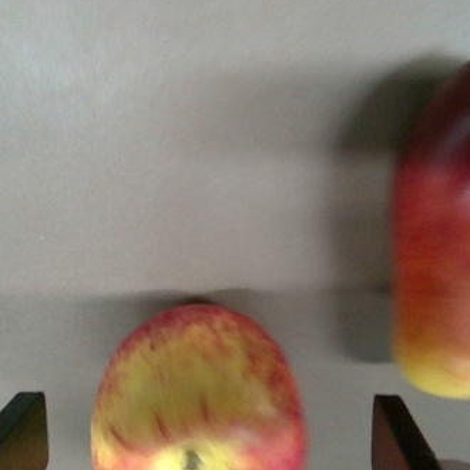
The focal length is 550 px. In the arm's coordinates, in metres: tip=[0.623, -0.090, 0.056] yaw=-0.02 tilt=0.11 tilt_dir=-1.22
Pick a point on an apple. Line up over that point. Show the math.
Apple: at (198, 423)
Spot straight below the gripper: (209, 424)
Gap right in the image ≈ -0.003 m
Gap up in the image ≈ 0.003 m
Image right, in the arm's axes = (cos(yaw), sin(yaw)) = (cos(-0.02), sin(-0.02)) = (1.000, -0.020)
Image up, in the arm's axes = (-sin(yaw), cos(yaw)) = (0.020, 1.000)
Move = gap right × image right + gap up × image up = -0.003 × (1.000, -0.020) + 0.003 × (0.020, 1.000) = (-0.003, 0.003) m
Goal = tip + move = (0.623, -0.090) + (-0.003, 0.003) = (0.620, -0.087) m
Length of the move = √((-0.003)² + 0.003²) = 0.004 m
Lined up before the move (within 0.02 m)? 0.004 < 0.02, so yes
